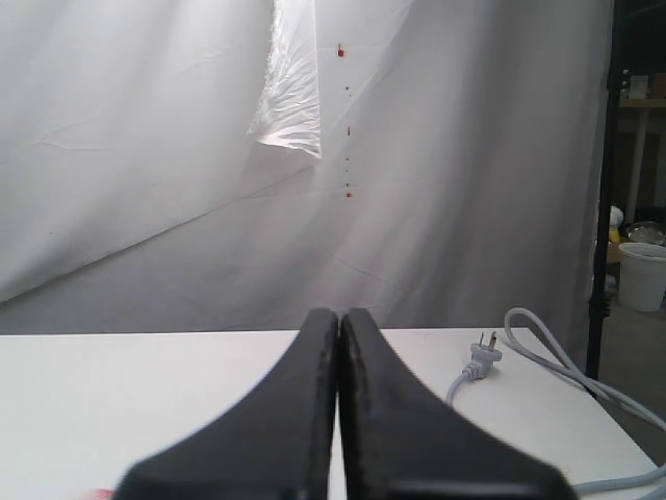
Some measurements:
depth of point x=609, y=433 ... 50.9 centimeters
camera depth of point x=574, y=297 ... 113.5 centimeters
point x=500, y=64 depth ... 99.0 centimeters
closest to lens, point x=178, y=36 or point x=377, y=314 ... Point x=178, y=36
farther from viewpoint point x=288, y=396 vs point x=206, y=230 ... Point x=206, y=230
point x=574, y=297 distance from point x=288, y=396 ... 119.4 centimeters
